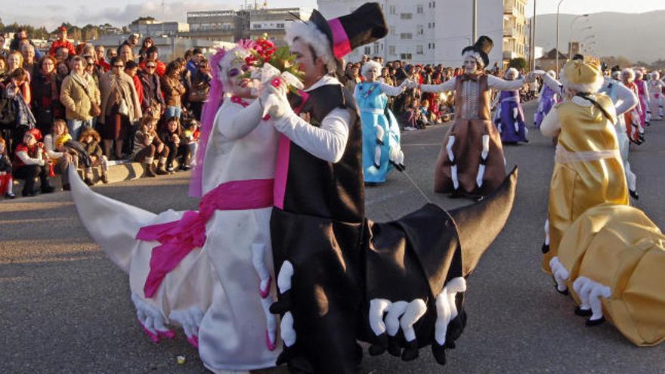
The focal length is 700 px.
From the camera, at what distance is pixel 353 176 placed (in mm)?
3441

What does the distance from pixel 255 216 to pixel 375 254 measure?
0.66m

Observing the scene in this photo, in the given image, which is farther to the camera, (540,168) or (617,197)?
(540,168)

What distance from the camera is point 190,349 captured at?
4.10m

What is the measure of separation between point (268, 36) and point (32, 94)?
7.93 metres

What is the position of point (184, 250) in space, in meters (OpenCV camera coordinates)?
(-0.83, 0.36, 3.90)

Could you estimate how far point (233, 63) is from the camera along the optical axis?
11.6 feet

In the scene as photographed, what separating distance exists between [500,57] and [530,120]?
57.1m

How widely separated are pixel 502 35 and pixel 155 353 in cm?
7968

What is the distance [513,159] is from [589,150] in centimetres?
799

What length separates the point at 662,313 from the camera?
13.5 feet

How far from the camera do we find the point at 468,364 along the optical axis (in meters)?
3.90

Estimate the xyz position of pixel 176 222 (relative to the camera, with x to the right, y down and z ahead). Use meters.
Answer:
(-0.91, 0.21, 4.05)

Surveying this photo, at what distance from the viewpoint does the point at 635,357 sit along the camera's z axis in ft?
13.2

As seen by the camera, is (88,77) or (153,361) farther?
(88,77)

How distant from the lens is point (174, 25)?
218 feet

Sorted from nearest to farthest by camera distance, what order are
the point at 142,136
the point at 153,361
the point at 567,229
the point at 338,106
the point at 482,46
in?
the point at 338,106 → the point at 153,361 → the point at 567,229 → the point at 482,46 → the point at 142,136

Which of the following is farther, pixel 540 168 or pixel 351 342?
pixel 540 168

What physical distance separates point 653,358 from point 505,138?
12285 mm

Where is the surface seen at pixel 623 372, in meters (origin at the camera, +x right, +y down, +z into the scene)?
(1.59, 1.02, 3.82)

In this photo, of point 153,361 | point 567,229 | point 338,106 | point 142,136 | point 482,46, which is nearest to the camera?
point 338,106

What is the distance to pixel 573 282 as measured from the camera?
455 cm

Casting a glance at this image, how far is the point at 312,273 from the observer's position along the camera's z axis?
3318mm
